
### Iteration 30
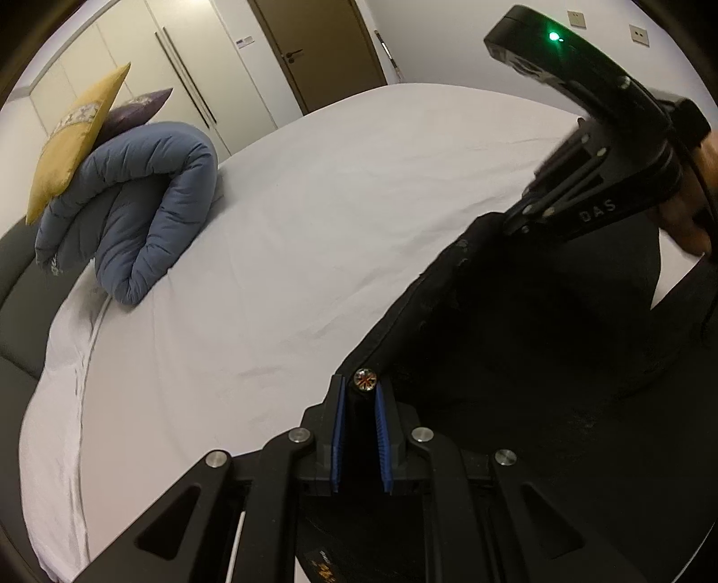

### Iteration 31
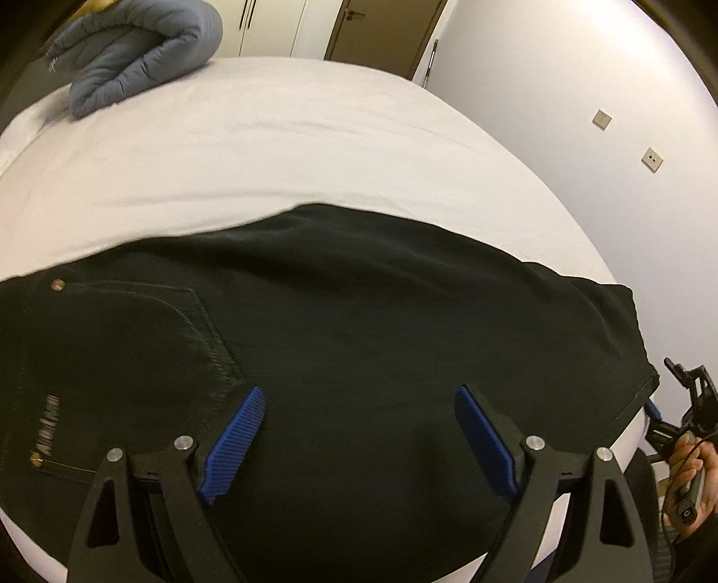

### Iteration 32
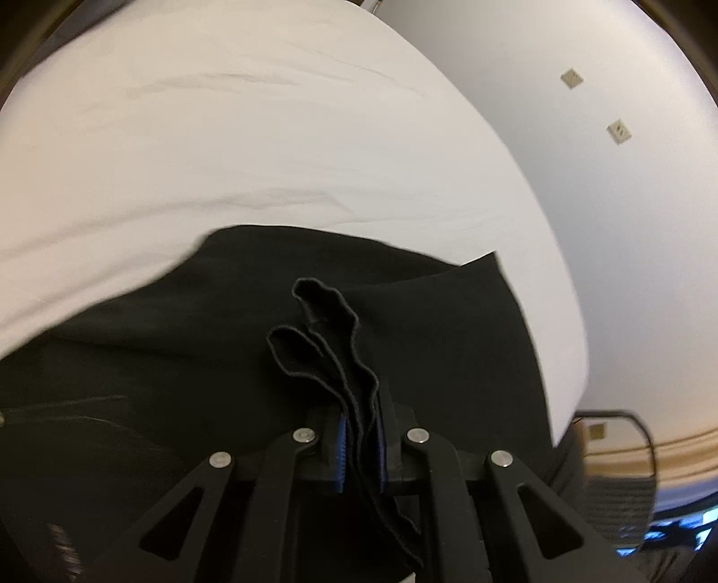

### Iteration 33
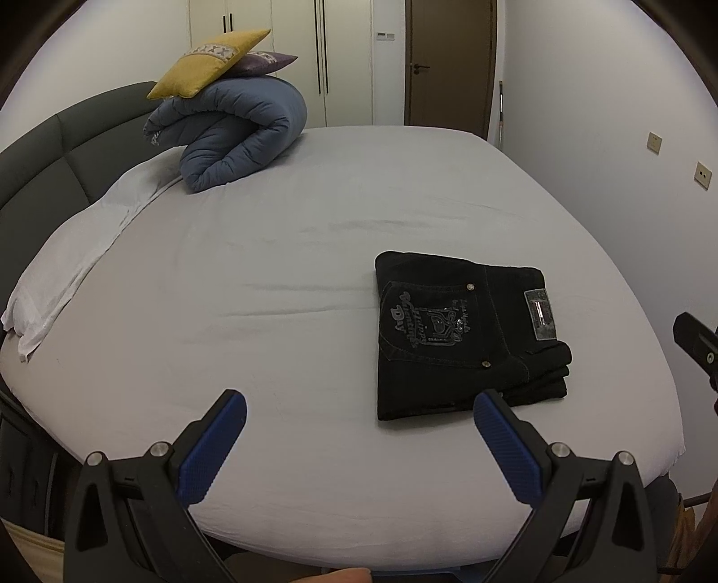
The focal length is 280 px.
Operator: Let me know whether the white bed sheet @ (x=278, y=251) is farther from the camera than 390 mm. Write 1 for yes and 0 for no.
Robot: 1
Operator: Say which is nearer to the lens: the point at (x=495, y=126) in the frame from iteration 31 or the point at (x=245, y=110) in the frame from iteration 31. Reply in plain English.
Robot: Looks like the point at (x=245, y=110) in the frame from iteration 31.
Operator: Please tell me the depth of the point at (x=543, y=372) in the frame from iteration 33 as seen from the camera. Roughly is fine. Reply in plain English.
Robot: Around 272 mm.
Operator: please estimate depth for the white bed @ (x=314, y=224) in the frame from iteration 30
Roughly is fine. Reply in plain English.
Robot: Looks like 411 mm.
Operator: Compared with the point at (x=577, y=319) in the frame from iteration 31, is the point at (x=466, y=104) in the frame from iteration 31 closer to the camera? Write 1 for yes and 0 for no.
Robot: 0
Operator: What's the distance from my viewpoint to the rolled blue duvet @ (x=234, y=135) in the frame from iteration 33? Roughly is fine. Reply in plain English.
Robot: Around 808 mm.
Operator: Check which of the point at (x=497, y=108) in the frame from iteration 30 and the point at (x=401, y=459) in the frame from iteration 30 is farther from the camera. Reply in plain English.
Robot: That's the point at (x=497, y=108) in the frame from iteration 30.
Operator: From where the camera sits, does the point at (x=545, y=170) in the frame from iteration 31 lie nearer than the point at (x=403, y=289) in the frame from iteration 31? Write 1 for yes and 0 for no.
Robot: 0
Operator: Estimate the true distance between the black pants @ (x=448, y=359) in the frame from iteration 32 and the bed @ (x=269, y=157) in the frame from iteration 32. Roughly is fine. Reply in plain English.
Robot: My estimate is 193 mm.
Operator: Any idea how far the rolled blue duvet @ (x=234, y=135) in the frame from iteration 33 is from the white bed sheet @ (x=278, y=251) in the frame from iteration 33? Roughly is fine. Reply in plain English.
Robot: Estimated: 695 mm.
